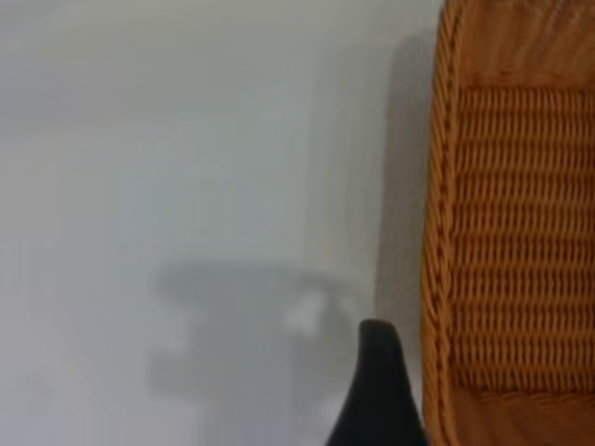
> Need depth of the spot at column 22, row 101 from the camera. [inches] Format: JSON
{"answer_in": 16.4}
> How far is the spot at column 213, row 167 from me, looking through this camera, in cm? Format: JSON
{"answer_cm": 41.3}
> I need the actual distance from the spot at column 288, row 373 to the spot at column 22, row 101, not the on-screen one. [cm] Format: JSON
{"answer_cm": 27.3}
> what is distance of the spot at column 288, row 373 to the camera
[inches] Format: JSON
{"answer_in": 15.0}
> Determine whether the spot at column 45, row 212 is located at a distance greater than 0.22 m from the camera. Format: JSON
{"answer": true}
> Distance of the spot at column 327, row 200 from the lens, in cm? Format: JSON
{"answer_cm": 41.5}
